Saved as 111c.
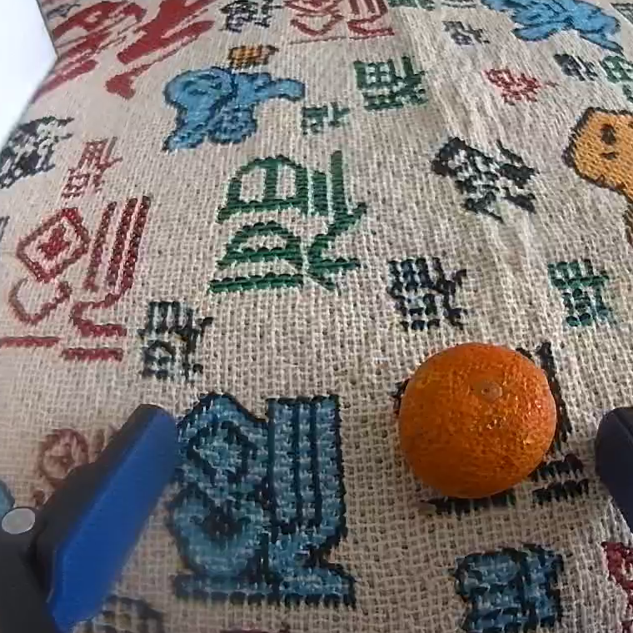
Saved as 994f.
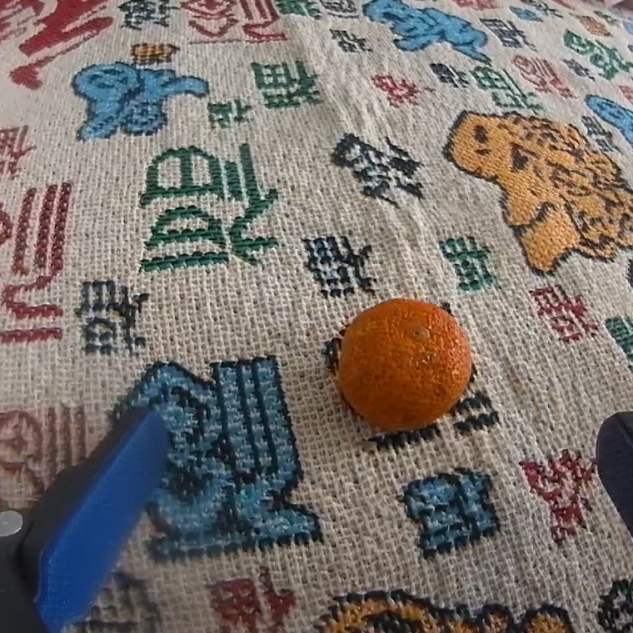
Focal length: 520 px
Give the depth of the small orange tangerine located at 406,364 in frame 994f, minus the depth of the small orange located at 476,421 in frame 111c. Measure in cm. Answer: 2 cm
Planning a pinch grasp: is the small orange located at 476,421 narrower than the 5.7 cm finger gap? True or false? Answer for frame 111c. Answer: true
